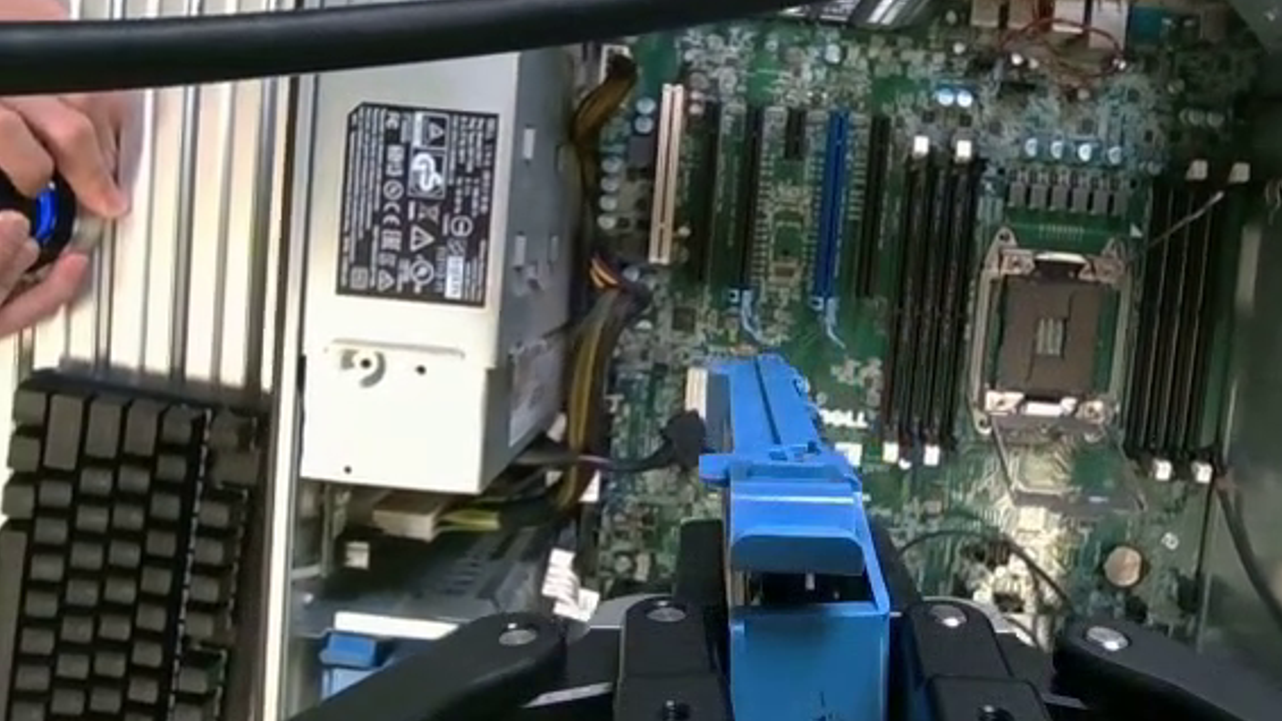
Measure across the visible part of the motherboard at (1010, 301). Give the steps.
Physical span ≈ 30.1 cm
Edges: (629, 265), (1223, 322)
Span in pixels = √((1223 − 629)² + (322 − 265)²) = 597 px
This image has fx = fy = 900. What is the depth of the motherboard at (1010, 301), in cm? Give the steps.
Distance from the camera = focal length × physical span / span in pixels = 900 × 30.1 / 597 = 45.4 cm
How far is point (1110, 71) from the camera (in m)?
0.44
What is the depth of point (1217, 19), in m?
0.43
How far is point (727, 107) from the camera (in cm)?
44.2
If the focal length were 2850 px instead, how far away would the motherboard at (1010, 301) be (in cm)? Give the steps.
Distance from the camera = focal length × physical span / span in pixels = 2850 × 30.1 / 597 = 143.7 cm
